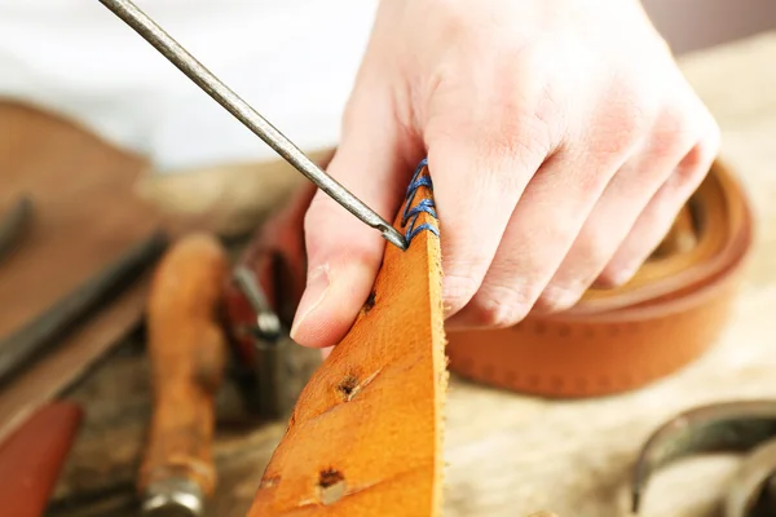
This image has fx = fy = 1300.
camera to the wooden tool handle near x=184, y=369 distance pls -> approximately 18.2 inches
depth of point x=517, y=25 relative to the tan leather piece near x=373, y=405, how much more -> approximately 2.2 inches
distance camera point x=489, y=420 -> approximately 18.8 inches
